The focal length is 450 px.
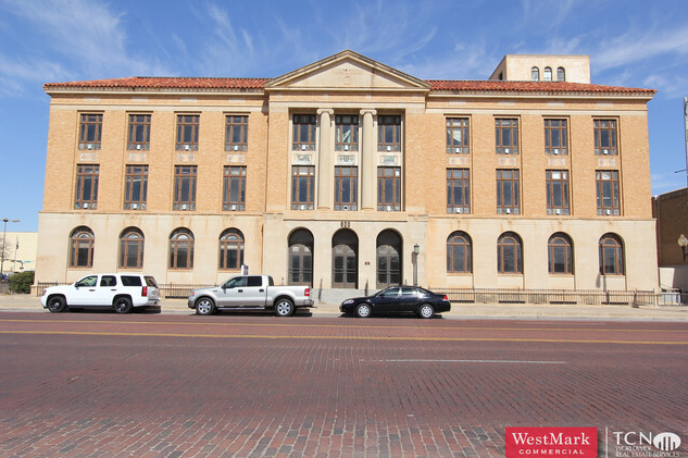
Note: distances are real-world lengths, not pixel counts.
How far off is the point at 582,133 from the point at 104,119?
106ft

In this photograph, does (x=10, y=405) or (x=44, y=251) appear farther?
(x=44, y=251)

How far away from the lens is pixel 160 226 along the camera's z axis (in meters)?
30.1

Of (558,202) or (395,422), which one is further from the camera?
(558,202)

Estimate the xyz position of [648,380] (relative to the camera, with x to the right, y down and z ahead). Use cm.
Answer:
(506, 251, 759)

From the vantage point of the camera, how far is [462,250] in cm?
3037

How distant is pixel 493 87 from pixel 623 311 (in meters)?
16.3

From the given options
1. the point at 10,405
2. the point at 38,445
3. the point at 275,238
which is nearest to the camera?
the point at 38,445

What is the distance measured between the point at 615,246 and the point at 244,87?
27.1 m

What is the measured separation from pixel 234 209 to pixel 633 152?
88.8 ft

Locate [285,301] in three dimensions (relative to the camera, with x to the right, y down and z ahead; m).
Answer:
(-2.53, 3.13, 19.58)

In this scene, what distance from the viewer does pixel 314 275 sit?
2912cm

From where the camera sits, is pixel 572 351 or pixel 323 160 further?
pixel 323 160

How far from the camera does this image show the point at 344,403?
20.0 ft

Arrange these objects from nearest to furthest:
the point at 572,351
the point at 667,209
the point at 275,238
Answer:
the point at 572,351 < the point at 275,238 < the point at 667,209

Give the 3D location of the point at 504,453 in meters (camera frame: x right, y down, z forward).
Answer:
(1.57, 2.19, 4.47)

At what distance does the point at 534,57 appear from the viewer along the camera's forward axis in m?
42.7

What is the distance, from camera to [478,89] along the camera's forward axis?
30738mm

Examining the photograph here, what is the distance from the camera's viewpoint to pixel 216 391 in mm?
6595

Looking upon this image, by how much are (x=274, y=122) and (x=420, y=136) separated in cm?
972

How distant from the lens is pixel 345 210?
1186 inches

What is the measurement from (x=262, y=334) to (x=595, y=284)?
25.2 metres

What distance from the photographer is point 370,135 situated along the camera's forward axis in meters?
30.3
